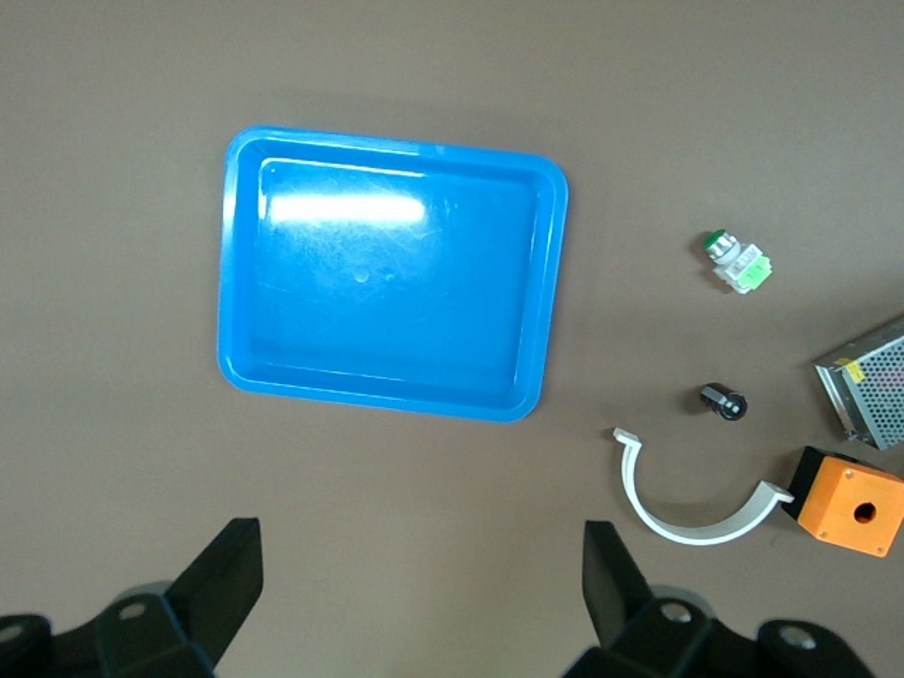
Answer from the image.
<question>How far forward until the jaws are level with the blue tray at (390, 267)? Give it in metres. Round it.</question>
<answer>approx. 0.41 m</answer>
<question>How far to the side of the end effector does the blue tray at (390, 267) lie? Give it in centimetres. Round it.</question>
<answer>left: 6 cm</answer>
